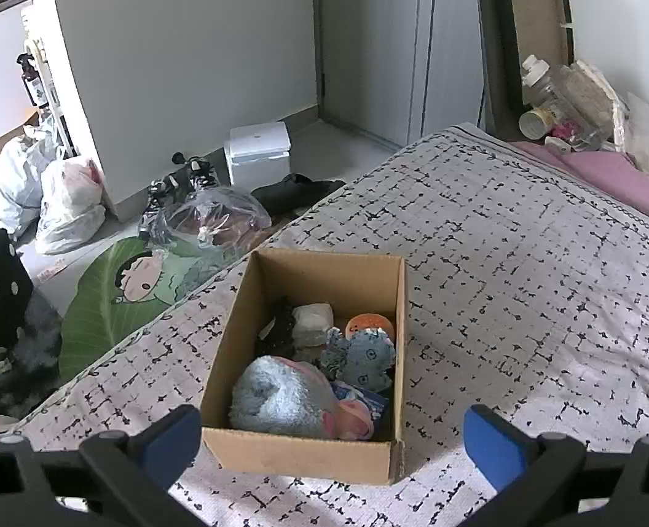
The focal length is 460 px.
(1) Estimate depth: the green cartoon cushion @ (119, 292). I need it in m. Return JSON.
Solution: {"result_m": 1.175}
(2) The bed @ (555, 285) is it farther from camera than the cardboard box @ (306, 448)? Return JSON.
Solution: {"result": true}
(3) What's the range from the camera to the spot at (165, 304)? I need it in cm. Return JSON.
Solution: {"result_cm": 114.0}
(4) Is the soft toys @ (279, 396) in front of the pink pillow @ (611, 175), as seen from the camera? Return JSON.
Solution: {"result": true}
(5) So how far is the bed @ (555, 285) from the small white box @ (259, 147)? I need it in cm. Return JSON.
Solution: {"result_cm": 110.6}
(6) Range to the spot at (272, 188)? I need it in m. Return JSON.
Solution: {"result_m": 1.383}
